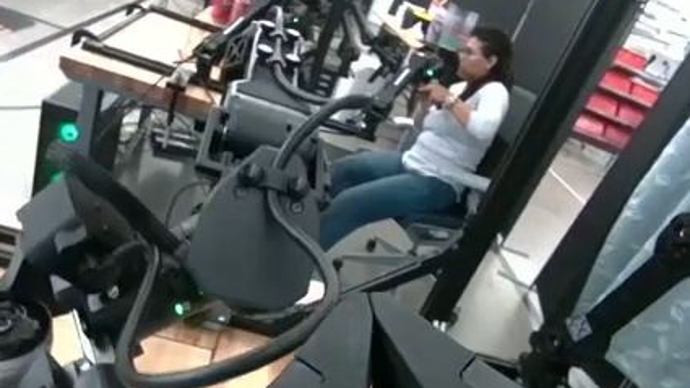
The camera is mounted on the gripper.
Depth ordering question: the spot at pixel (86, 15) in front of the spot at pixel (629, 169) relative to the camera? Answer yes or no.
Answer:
No.
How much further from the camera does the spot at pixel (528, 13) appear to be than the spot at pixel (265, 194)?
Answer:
3.79 metres.
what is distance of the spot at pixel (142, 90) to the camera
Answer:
1.60 metres.
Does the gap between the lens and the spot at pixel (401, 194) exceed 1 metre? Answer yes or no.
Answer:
Yes.
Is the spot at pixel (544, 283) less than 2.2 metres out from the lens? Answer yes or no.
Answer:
No.
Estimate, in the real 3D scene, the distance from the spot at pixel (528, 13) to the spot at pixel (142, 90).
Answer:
3.31 metres.
